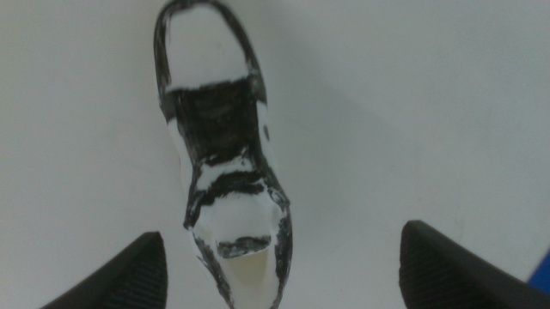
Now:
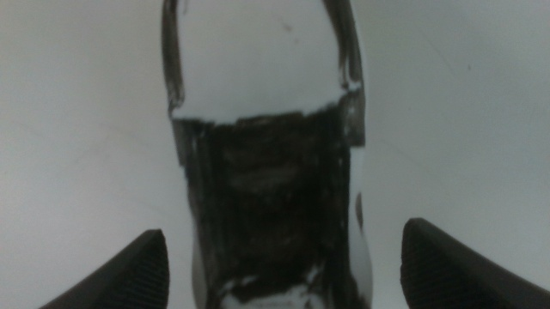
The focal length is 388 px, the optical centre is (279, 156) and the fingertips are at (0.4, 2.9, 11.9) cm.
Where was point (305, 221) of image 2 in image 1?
[236, 129]
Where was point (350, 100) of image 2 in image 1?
[253, 77]
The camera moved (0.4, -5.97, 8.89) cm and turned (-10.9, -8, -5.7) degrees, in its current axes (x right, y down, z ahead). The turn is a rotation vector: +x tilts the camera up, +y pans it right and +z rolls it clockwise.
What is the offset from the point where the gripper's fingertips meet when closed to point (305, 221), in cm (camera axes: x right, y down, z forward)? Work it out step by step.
In image 1: (236, 129)
Lens distortion: small
With the camera's turn undone = (236, 129) rotated by (10.9, 8, 5.7) degrees = (297, 52)
Disparity in y = 52 - 221 = -169 px
Pixels from centre = 52 - 156 = -104 px
Depth = (focal length * move down - pixels from centre * move ahead) / disparity = (388 * (-5.97) - (-104) * 8.89) / (-169) = (-2316.36 - (-924.56)) / (-169) = -1391.8 / (-169) = 8.2 cm
Right of the camera = (x - centre x) * depth / focal length = (305 - 279) * 8.2 / 388 = 0.5 cm
Down from the camera = (y - centre y) * depth / focal length = (221 - 156) * 8.2 / 388 = 1.4 cm
Offset = (right, down, depth) - fingertips = (0.5, 1.4, 8.2) - (0.4, 2.9, 11.9) = (0.1, -1.5, -3.7) cm
Would closing now pinch that exact spot? no
